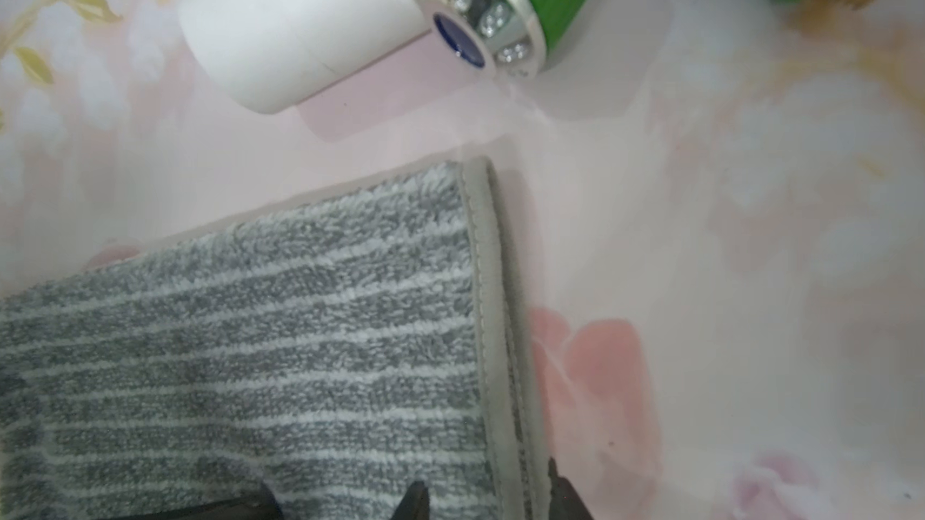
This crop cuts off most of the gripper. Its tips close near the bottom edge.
Which way to the dishcloth from the tool tip, left or right?
1: left 2: right
-> 1
How far to go forward till I'm level with the dishcloth?
1: 7.8 centimetres 2: 3.7 centimetres 3: 16.7 centimetres 4: 35.7 centimetres
-> 2
How far vertically does the dishcloth sit from the gripper's forward line, in the gripper's own frame? Measure in cm.
-> Up: 1.8 centimetres
